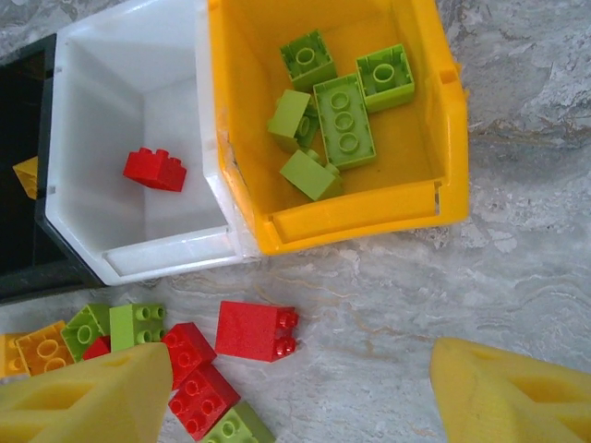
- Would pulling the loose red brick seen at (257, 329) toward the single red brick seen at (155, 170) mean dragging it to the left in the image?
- yes
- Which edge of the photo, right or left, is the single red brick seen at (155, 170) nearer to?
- left
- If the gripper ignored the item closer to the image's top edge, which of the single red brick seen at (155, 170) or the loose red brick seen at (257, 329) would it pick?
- the loose red brick
